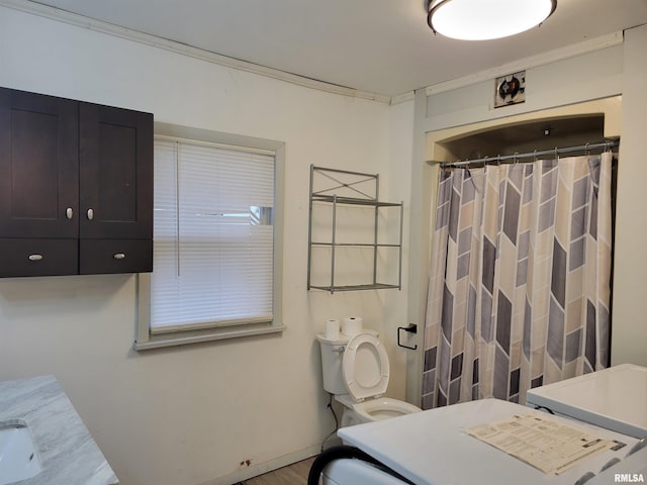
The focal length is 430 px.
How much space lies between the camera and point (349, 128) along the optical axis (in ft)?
10.1

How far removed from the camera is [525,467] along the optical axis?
3.53 ft

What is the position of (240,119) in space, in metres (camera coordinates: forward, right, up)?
(2.58, -0.50, 0.73)

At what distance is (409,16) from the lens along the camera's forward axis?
200cm

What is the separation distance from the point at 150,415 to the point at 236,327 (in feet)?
2.12

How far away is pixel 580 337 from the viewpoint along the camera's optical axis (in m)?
2.30

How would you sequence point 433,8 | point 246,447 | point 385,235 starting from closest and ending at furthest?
1. point 433,8
2. point 246,447
3. point 385,235

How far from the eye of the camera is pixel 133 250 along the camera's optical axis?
204 cm

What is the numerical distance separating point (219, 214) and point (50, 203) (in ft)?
2.93

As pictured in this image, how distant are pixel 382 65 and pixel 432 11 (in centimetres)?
91

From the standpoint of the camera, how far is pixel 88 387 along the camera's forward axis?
214cm

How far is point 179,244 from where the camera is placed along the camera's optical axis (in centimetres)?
240

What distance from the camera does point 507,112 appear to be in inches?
102

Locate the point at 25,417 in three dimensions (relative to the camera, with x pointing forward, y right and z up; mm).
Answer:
(1438, -990, -583)

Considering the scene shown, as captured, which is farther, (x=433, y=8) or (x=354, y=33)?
(x=354, y=33)

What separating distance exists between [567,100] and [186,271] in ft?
7.49

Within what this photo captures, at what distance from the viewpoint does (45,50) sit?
201 centimetres

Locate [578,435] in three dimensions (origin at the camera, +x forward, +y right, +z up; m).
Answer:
(1.27, 0.75, -0.57)

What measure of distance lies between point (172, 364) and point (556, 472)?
6.35 ft

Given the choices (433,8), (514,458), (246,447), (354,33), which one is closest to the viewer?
(514,458)

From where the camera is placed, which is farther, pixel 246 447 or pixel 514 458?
pixel 246 447

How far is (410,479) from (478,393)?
1.89 meters

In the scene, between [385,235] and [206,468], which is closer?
[206,468]
